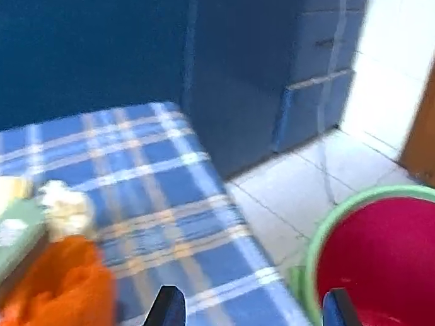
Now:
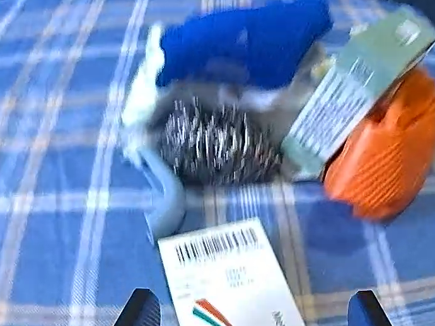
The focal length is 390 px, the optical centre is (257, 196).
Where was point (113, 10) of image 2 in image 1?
out of view
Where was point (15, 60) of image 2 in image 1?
out of view
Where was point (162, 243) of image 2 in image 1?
out of view
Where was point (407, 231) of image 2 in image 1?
out of view
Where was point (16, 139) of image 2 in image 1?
out of view
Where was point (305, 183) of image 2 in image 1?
out of view
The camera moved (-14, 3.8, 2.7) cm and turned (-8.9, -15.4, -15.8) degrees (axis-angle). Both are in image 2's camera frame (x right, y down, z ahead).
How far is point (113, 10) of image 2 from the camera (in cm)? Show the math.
In image 1: out of view, so can't triangulate
Estimated depth ≈ 33.1 cm
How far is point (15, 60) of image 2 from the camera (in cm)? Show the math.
In image 1: out of view, so can't triangulate
Estimated depth ≈ 27.3 cm
